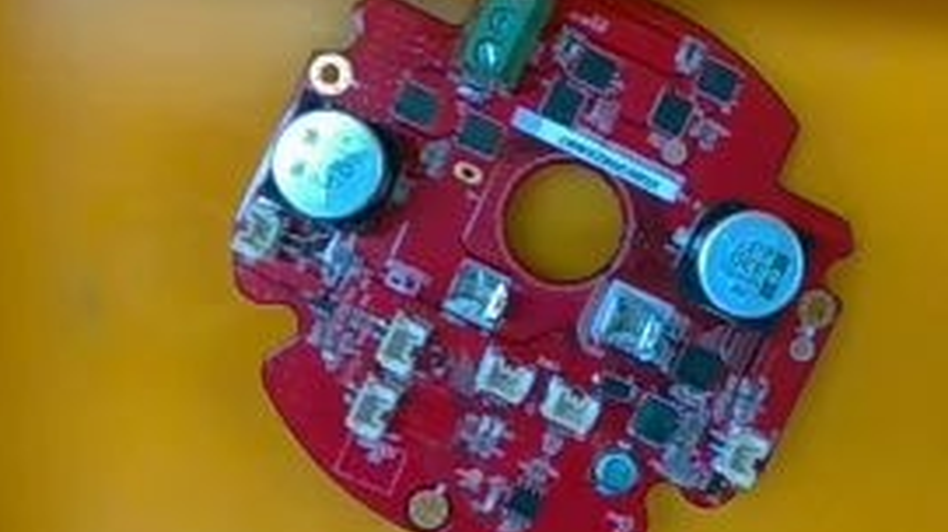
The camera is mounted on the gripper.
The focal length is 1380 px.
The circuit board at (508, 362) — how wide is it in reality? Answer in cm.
~9.0 cm
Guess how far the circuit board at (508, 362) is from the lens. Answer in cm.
~21.4 cm
